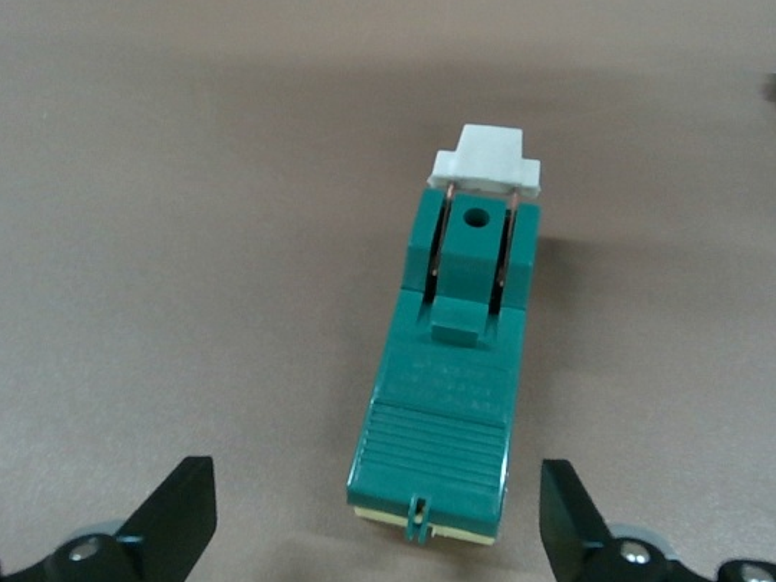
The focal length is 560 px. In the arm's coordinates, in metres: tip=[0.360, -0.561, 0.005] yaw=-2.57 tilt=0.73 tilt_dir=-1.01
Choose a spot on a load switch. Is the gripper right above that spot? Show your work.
Load switch: at (451, 375)
Going straight down, the gripper lands at: (377, 491)
Gap right in the picture ≈ 0.023 m
Gap up in the picture ≈ 0.029 m
Picture right, in the arm's axes = (cos(yaw), sin(yaw)) = (cos(-2.57), sin(-2.57)) = (-0.841, -0.541)
Picture up, in the arm's axes = (-sin(yaw), cos(yaw)) = (0.541, -0.841)
Move = gap right × picture right + gap up × picture up = 0.023 × (-0.841, -0.541) + 0.029 × (0.541, -0.841) = (-0.004, -0.037) m
Target = tip + move = (0.360, -0.561) + (-0.004, -0.037) = (0.356, -0.598) m
Length of the move = √((-0.004)² + (-0.037)²) = 0.037 m
Lined up (within 0.02 m)? 0.037 ≥ 0.02, so no
